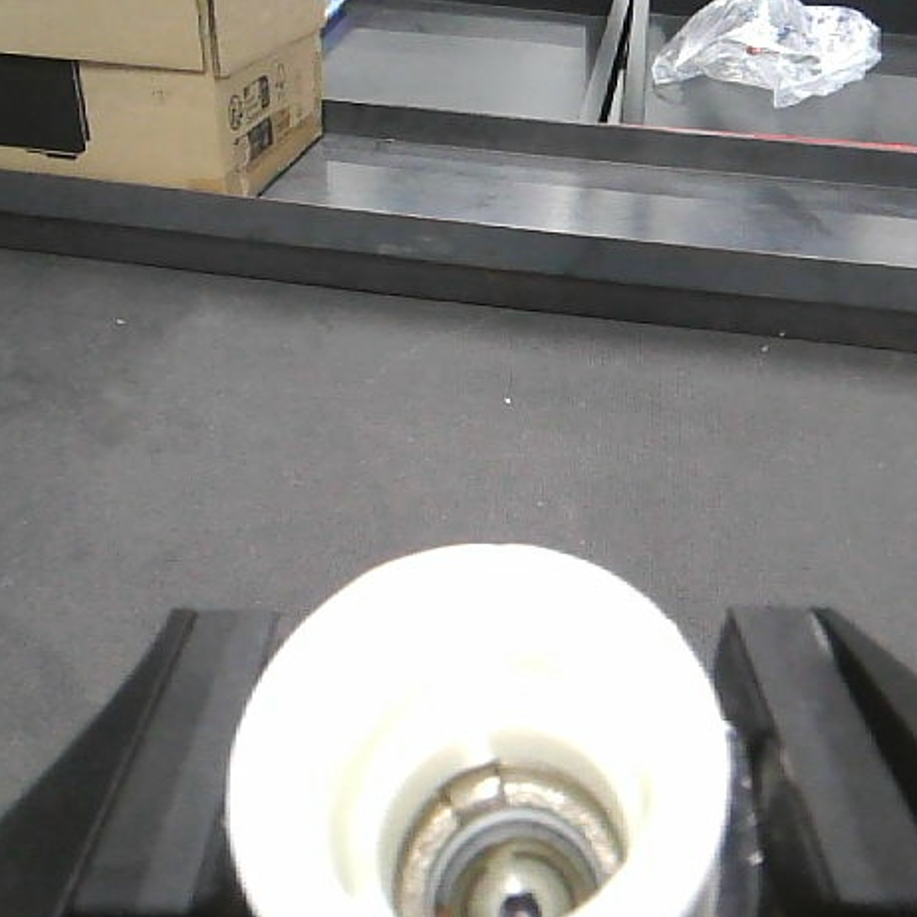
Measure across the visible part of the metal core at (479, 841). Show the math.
True size ~ 2.2 cm
Edge pixels: (403, 841), (618, 841)
Size in the image = 618 - 403 = 215 px
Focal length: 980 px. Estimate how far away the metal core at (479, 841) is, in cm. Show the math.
Depth = focal length * true size / size in the image = 980 * 2.2 / 215 = 10.0 cm
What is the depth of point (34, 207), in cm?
84.6
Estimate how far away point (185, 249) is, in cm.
85.3
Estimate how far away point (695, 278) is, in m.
0.797
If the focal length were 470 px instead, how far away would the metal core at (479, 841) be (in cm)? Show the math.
Depth = focal length * true size / size in the image = 470 * 2.2 / 215 = 4.8 cm
